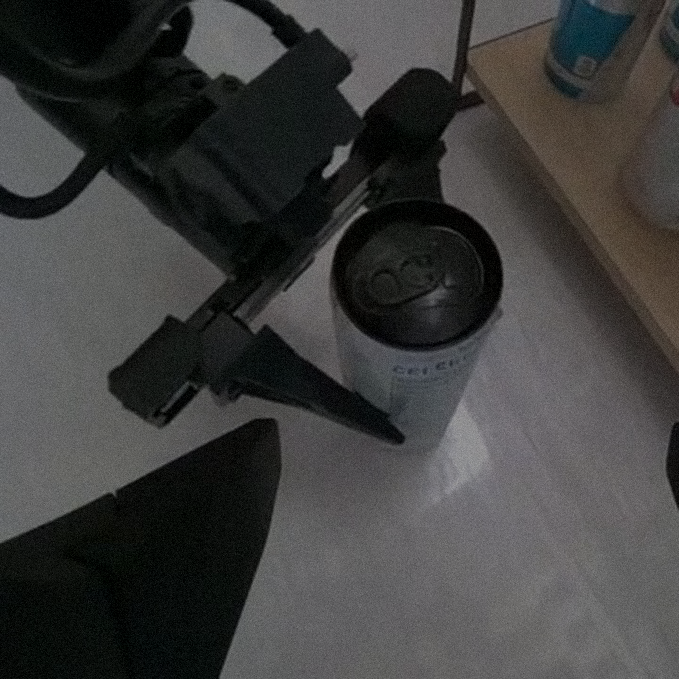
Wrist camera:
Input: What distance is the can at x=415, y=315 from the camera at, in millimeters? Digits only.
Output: 184
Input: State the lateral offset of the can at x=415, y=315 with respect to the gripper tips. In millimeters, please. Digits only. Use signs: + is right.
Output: -13
